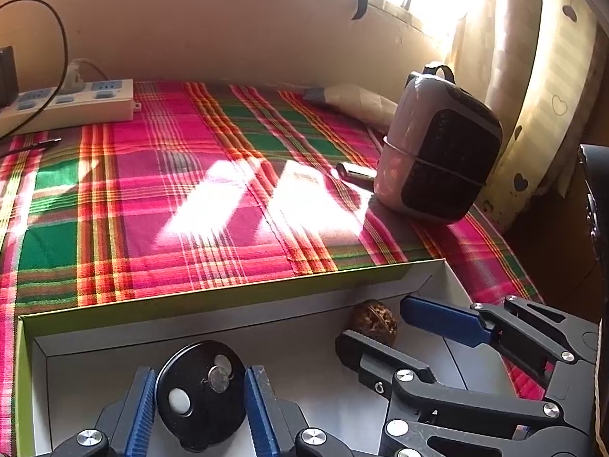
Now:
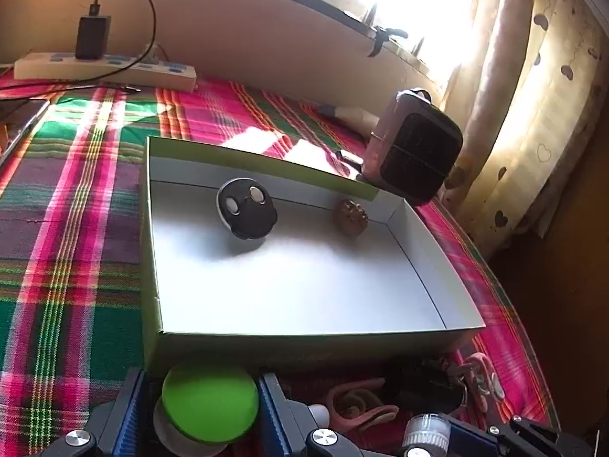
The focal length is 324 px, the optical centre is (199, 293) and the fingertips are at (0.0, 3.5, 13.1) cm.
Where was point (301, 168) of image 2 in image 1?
[290, 277]
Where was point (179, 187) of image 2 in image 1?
[95, 356]
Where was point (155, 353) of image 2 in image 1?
out of view
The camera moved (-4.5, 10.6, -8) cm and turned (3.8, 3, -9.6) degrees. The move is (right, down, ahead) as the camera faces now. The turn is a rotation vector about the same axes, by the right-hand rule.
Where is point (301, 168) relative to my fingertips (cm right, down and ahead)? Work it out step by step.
Match in image 1: (290, 277)
Lens distortion: too large to triangulate
Depth ≈ 22.4 cm
Right of the camera ≈ 7.7 cm
Down from the camera ≈ -9.5 cm
From the fingertips = (right, down, depth) - fingertips = (7.7, -9.5, 22.4) - (0.0, 3.5, 13.1) = (7.7, -13.0, 9.3) cm
Between the fingers? no
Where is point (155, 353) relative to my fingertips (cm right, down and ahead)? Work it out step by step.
Match in image 1: out of view, so can't triangulate
Depth ≈ 11.2 cm
Right of the camera = (x - centre x) · depth / focal length = (155 - 199) · 11.2 / 324 = -1.5 cm
Down from the camera = (y - centre y) · depth / focal length = (353 - 293) · 11.2 / 324 = 2.1 cm
From the fingertips = (right, down, depth) - fingertips = (-1.5, 2.1, 11.2) - (0.0, 3.5, 13.1) = (-1.5, -1.4, -1.9) cm
Between the fingers? maybe
